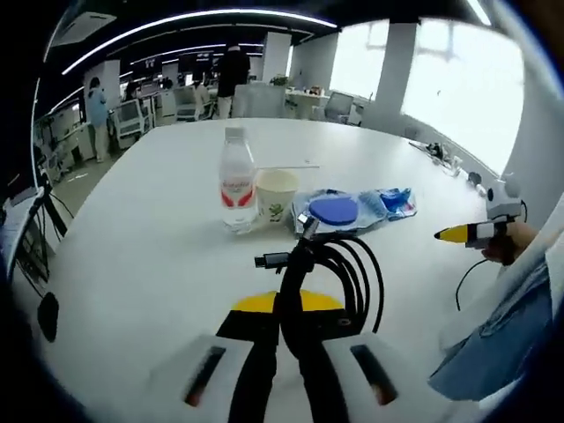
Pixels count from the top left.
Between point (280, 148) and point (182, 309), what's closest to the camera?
point (182, 309)

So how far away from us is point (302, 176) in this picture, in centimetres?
48.2

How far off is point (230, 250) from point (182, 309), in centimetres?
12.1

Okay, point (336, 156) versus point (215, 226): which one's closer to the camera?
point (215, 226)

